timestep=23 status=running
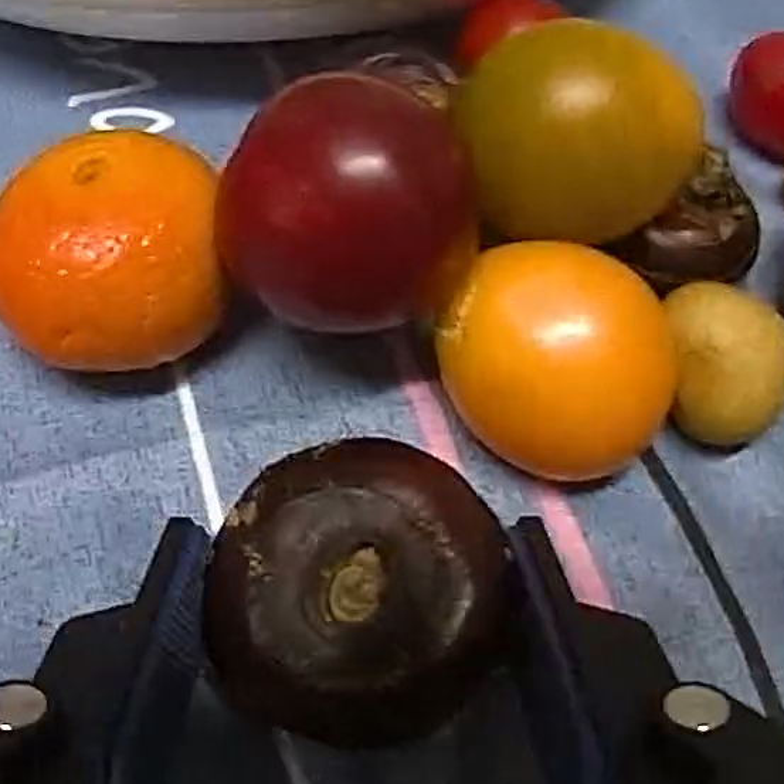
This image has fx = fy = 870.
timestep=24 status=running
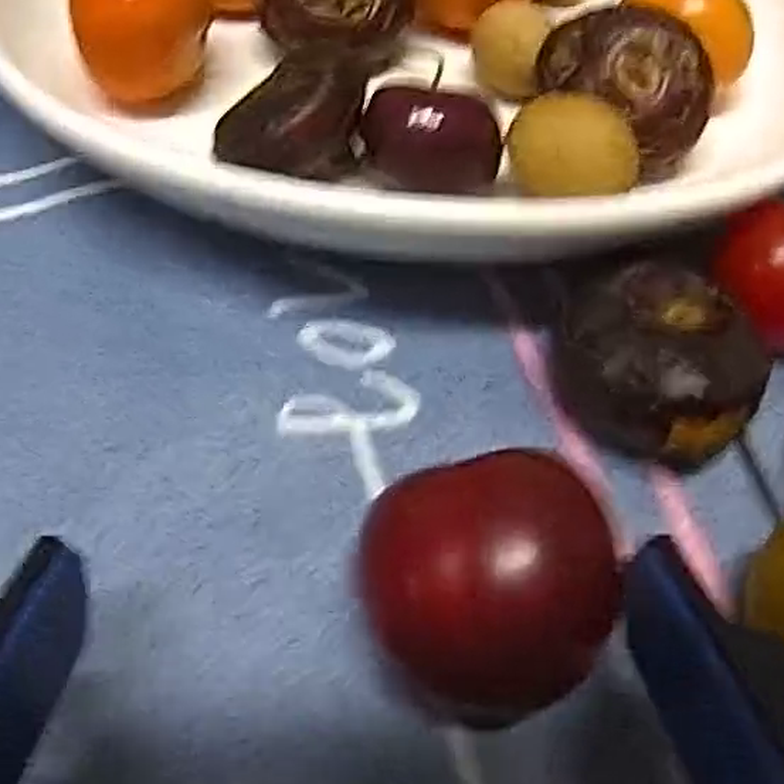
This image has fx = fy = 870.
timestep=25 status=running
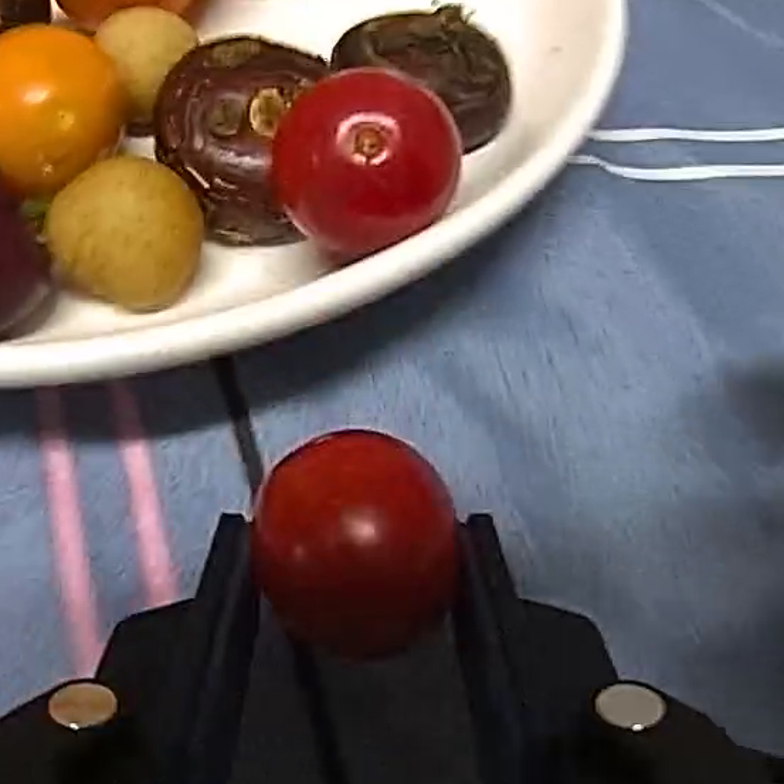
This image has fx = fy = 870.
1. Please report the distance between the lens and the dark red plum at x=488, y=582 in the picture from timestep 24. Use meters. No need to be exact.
0.11
